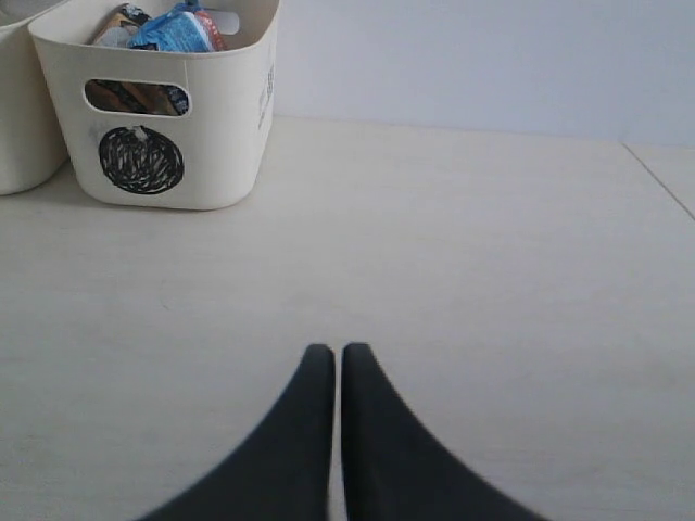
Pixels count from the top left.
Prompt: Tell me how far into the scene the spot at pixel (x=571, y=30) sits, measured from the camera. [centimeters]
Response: The depth is 59.1 centimeters.

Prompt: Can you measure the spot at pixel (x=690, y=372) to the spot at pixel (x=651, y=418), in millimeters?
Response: They're about 59 millimeters apart.

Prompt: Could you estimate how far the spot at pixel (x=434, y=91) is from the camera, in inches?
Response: Around 25.1 inches.

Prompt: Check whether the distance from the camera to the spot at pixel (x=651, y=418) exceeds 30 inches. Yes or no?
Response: no

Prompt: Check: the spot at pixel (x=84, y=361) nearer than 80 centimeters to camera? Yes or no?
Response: yes

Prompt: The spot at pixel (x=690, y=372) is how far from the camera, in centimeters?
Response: That's 36.2 centimeters.

